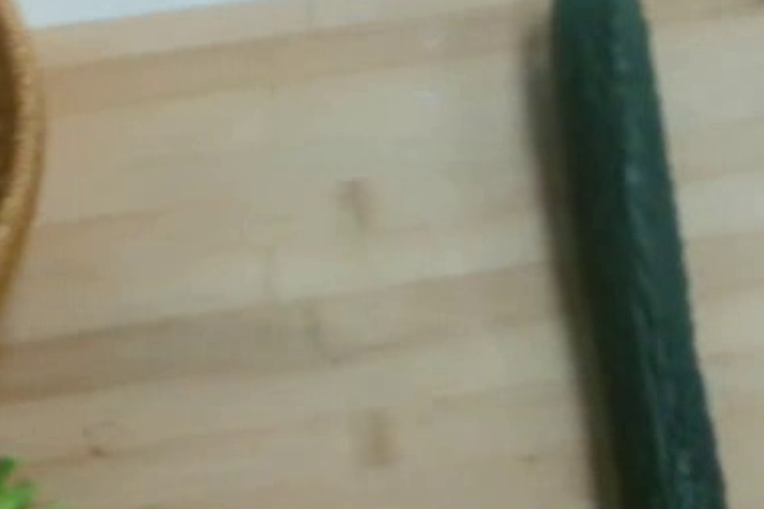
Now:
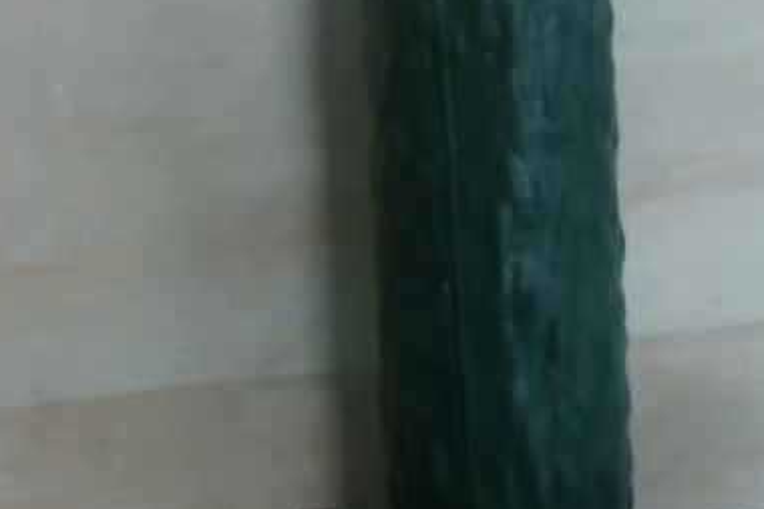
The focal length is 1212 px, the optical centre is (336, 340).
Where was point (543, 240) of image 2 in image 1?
[642, 178]
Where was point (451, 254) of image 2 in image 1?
[605, 187]
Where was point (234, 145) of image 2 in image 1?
[497, 171]
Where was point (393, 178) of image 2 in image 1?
[576, 166]
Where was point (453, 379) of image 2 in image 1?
[611, 235]
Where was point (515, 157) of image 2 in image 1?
[628, 148]
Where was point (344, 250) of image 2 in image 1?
[550, 211]
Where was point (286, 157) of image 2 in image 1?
[520, 175]
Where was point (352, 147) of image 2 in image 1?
[549, 169]
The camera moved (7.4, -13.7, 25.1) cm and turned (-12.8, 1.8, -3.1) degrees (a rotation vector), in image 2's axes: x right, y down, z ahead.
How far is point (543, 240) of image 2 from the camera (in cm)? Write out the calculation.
Match in image 1: (642, 178)
Lens distortion: small
With the camera's turn undone = (642, 178) rotated by (12.8, -1.8, 3.1) degrees = (634, -91)
Shift in y = -91 - 240 = -331 px
Pixels from centre = -91 - 340 = -431 px
Depth = (focal length * move down - pixels from centre * move ahead) / shift = (1212 * (-13.7) - (-431) * 25.1) / (-331) = (-16604.4 - (-10818.1)) / (-331) = -5786.3 / (-331) = 17.5 cm
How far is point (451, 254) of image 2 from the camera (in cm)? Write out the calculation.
Match in image 1: (605, 187)
Lens distortion: small
With the camera's turn undone = (605, 187) rotated by (12.8, -1.8, 3.1) degrees = (594, -84)
Shift in y = -84 - 254 = -338 px
Pixels from centre = -84 - 340 = -424 px
Depth = (focal length * move down - pixels from centre * move ahead) / shift = (1212 * (-13.7) - (-424) * 25.1) / (-338) = (-16604.4 - (-10642.4)) / (-338) = -5962 / (-338) = 17.6 cm
